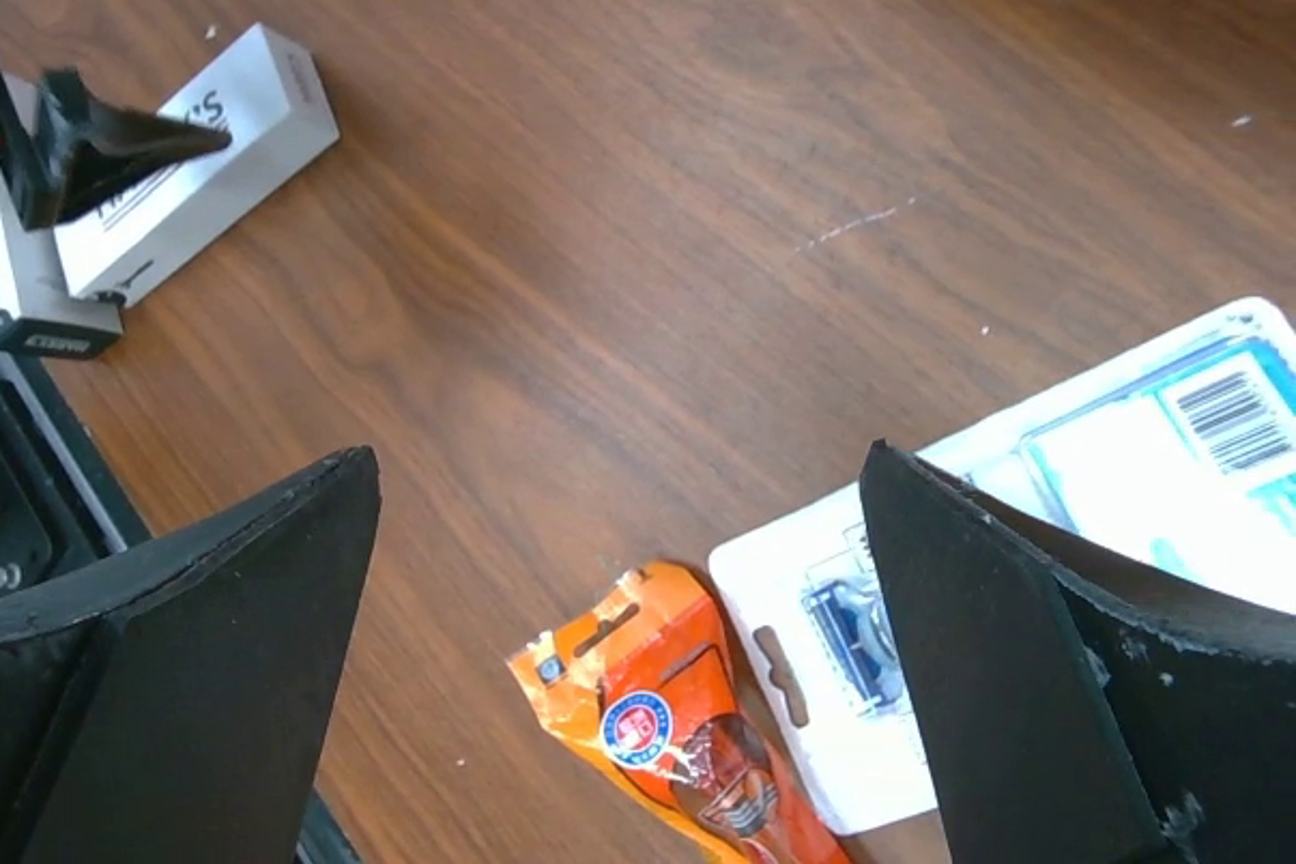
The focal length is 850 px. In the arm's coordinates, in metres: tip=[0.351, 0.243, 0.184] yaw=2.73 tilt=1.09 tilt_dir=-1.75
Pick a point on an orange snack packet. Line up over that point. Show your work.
Orange snack packet: at (630, 682)
Where the gripper would land: (813, 482)
Offset right in the image ≈ -0.060 m
Offset up in the image ≈ -0.069 m
Image right, in the arm's axes = (cos(yaw), sin(yaw)) = (cos(2.73), sin(2.73)) = (-0.916, 0.400)
Image up, in the arm's axes = (-sin(yaw), cos(yaw)) = (-0.400, -0.916)
Move = offset right × image right + offset up × image up = -0.060 × (-0.916, 0.400) + (-0.069) × (-0.400, -0.916) = (0.083, 0.039) m
Goal = tip + move = (0.351, 0.243) + (0.083, 0.039) = (0.434, 0.282) m
Length of the move = √(0.083² + 0.039²) = 0.092 m
Lined up before the move (within 0.02 m)? 0.092 ≥ 0.02, so no
